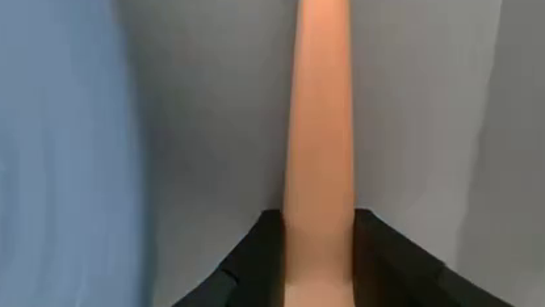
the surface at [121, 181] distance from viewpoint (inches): 4
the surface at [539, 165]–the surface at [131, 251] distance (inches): 4
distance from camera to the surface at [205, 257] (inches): 4
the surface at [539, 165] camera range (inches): 4
